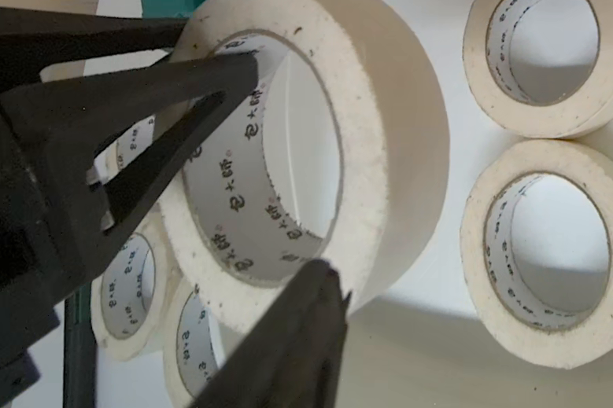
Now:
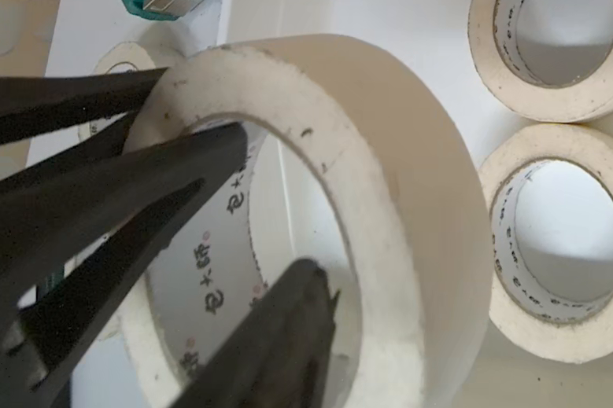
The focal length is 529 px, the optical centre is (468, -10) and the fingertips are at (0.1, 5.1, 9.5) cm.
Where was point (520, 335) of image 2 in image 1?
[514, 343]
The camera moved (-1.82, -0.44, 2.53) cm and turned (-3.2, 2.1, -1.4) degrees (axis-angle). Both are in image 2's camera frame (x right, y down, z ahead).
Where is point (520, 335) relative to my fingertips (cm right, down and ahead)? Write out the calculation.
In image 1: (514, 343)
Lens distortion: small
Without the rotation = (514, 343) rotated by (3.2, -2.1, 1.4) degrees = (485, 302)
Parallax in x = 485 - 520 = -35 px
Pixels from centre = 485 - 468 = 17 px
Depth = (focal length × move right - pixels from centre × move ahead) / parallax = (529 × (-1.82) - 17 × 2.53) / (-35) = (-962.78 - 43.01) / (-35) = -1005.79 / (-35) = 28.7 cm
Right of the camera ≈ 2.8 cm
Down from the camera ≈ 17.5 cm
Offset = (right, down, depth) - fingertips = (2.8, 17.5, 28.7) - (0.1, 5.1, 9.5) = (2.7, 12.4, 19.2) cm
If I closed now, would that point be between the fingertips? no
